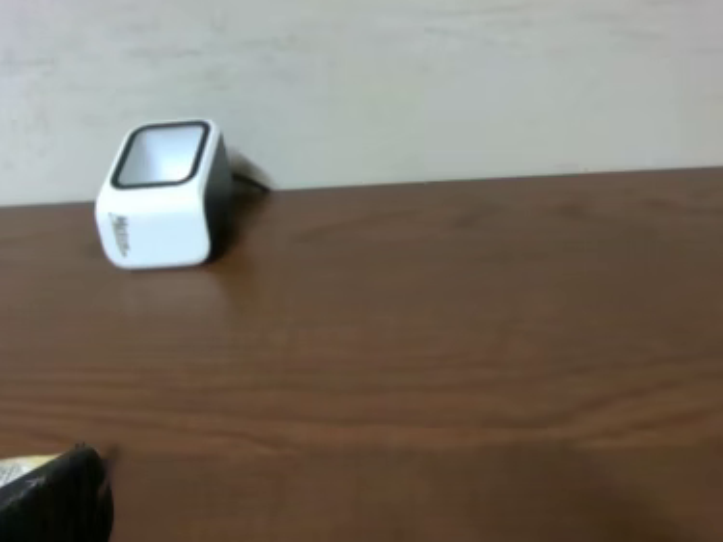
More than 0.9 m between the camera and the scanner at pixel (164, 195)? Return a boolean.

False

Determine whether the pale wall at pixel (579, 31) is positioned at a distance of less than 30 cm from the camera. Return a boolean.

False

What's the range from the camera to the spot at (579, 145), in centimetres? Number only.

56.9

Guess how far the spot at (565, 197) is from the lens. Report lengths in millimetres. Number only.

545

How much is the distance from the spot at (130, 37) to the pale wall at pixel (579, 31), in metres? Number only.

0.390

